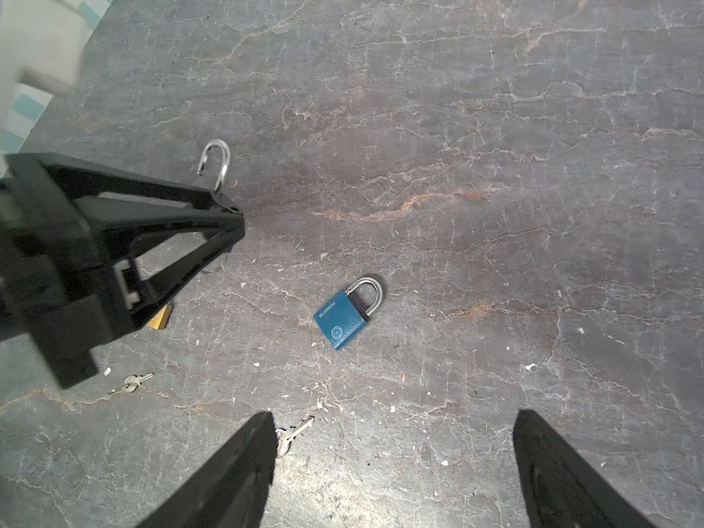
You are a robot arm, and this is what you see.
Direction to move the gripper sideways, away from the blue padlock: right.
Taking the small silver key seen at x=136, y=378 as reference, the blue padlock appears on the right side in the photo.
